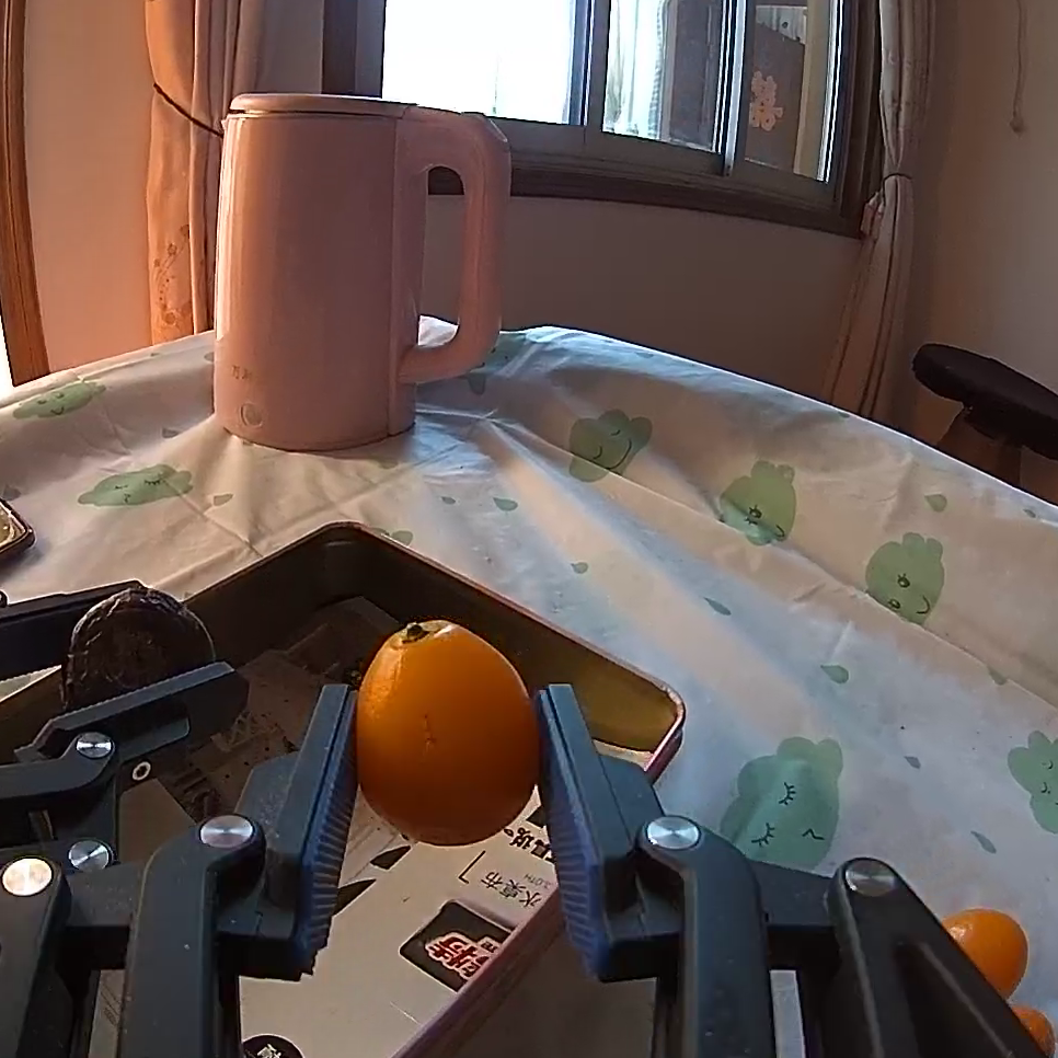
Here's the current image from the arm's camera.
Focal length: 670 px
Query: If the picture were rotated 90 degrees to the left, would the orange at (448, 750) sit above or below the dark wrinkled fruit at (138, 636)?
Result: above
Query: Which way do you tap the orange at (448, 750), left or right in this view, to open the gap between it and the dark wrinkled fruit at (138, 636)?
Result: right
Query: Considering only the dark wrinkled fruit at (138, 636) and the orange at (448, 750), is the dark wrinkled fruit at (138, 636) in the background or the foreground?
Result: the background
